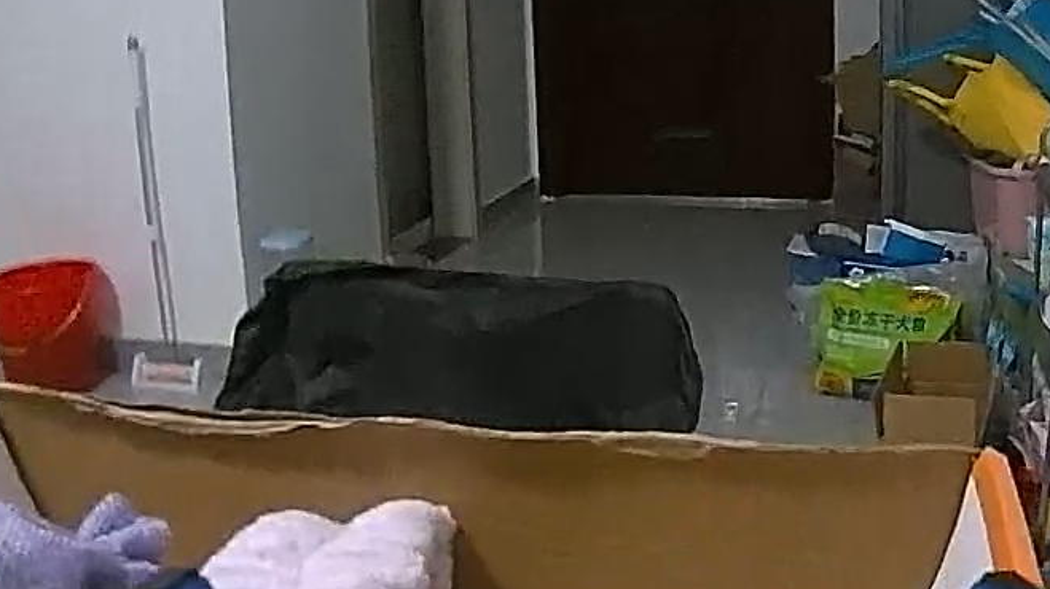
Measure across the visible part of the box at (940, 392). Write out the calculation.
Actual span ≈ 19.6 cm
Edge pixels: (881, 388), (992, 396)
Span in pixels = √((992 - 881)² + (396 - 388)²) = 111 px
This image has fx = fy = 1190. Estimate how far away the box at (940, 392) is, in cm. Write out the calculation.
Distance from the camera = focal length × actual span / span in pixels = 1190 × 19.6 / 111 = 210.1 cm
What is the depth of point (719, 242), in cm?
415.4
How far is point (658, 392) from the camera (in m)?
1.068
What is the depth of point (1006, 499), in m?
0.271
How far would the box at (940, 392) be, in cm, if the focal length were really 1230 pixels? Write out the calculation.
Distance from the camera = focal length × actual span / span in pixels = 1230 × 19.6 / 111 = 217.2 cm
